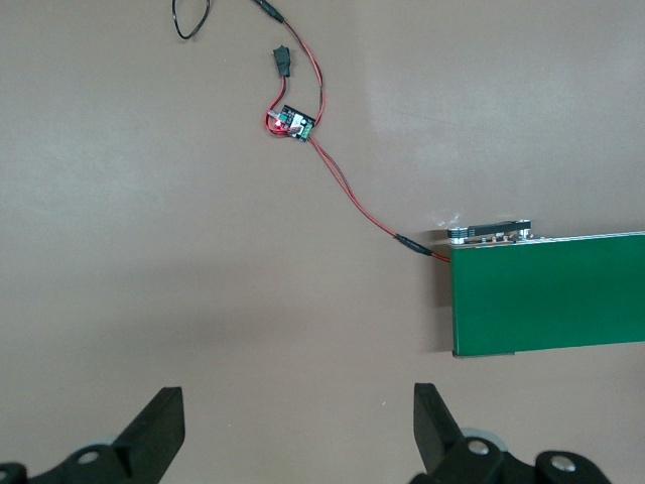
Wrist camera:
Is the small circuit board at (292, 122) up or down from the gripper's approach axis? up
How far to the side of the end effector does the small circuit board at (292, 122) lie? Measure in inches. left: 1.4 inches
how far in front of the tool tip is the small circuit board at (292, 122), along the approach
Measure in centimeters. approximately 40.1 centimeters
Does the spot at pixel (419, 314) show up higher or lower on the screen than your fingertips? higher
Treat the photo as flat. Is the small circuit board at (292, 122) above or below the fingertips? above
